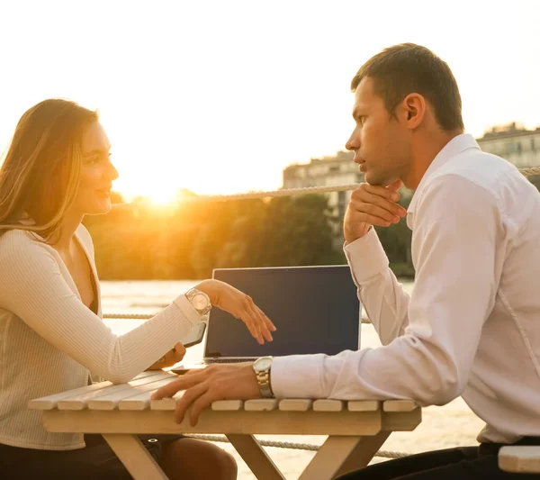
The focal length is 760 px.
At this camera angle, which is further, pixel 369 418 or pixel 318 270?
pixel 318 270

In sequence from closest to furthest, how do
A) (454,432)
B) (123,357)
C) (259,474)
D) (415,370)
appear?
(415,370) < (123,357) < (259,474) < (454,432)

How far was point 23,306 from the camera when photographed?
1.65 metres

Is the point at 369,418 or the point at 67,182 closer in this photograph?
the point at 369,418

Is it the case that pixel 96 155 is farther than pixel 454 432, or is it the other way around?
pixel 454 432

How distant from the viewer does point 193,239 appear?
4319cm

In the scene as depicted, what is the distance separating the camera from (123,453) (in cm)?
144

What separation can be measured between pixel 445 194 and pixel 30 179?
108 cm

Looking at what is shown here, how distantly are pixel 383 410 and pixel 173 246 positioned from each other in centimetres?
4081

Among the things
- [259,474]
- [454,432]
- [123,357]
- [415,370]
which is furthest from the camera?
[454,432]

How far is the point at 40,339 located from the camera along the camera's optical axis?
1744 mm

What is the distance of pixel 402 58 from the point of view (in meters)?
1.54

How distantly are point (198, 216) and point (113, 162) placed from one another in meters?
47.2

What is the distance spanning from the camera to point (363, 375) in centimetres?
128

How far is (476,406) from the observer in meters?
1.36

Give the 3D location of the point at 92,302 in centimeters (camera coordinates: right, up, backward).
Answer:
(-49, -17, -206)

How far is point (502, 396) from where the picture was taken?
131 cm

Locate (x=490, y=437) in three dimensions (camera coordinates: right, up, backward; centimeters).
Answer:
(40, -35, -135)

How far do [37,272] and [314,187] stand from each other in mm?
1472

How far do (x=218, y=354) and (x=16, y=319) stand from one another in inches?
25.6

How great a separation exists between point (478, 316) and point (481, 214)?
0.56 ft

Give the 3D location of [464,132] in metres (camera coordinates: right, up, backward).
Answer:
(0.40, 0.22, -1.55)

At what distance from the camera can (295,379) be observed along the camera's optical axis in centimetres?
132
